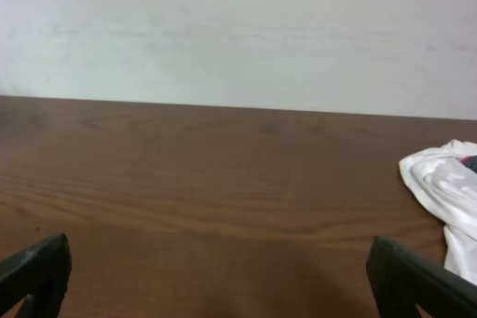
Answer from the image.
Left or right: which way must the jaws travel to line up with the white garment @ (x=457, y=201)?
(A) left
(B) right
B
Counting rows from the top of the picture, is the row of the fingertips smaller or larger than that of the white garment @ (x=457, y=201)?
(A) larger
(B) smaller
A
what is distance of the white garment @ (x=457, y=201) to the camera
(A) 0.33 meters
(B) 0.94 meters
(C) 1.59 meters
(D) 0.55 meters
A
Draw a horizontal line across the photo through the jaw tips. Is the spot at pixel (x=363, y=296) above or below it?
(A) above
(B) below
B
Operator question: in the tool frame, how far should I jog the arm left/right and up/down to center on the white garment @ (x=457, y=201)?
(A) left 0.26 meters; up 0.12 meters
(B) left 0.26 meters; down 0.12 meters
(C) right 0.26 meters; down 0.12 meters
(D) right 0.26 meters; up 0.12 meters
C
